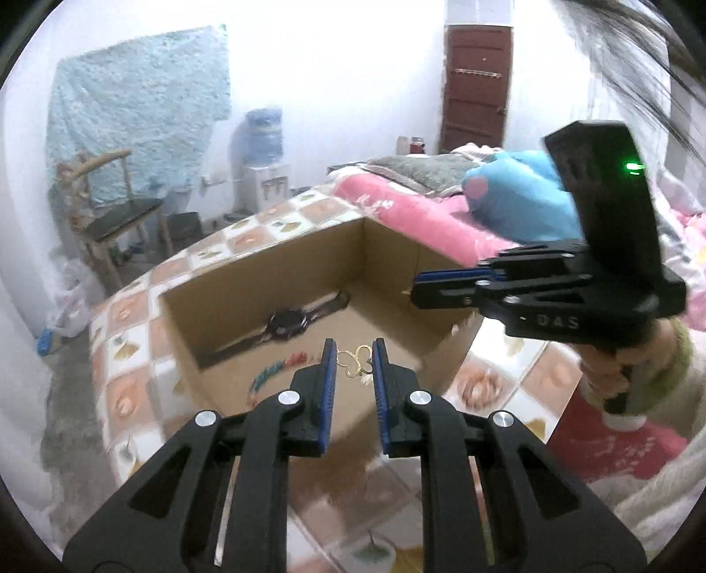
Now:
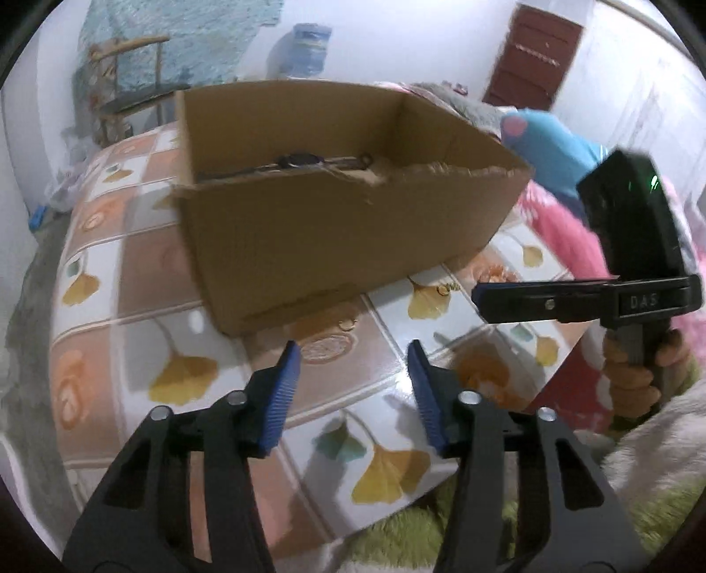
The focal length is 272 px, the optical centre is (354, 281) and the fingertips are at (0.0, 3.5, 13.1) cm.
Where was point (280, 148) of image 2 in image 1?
[263, 309]
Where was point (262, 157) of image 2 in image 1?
[250, 322]
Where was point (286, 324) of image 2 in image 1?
[317, 483]
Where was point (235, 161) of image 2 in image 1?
[228, 333]
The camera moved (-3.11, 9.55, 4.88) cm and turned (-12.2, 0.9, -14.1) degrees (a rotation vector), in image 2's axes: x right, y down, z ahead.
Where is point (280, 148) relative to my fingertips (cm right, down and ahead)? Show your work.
In image 1: (263, 309)
Lens distortion: too large to triangulate
Depth by eye ~ 28.8 cm
Right of the camera ~ -8.8 cm
Down from the camera ~ -15.9 cm
From the fingertips = (right, down, depth) - fingertips = (-8.8, -15.9, 28.8) - (0.0, 3.5, 13.1) = (-8.8, -19.4, 15.7) cm
Between the fingers? no
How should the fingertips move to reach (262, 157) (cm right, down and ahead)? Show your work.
In image 1: (250, 322)
Lens distortion: too large to triangulate
Depth by eye ~ 28.3 cm
Right of the camera ~ -10.9 cm
Down from the camera ~ -14.7 cm
From the fingertips = (right, down, depth) - fingertips = (-10.9, -14.7, 28.3) - (0.0, 3.5, 13.1) = (-10.9, -18.2, 15.2) cm
Between the fingers? no
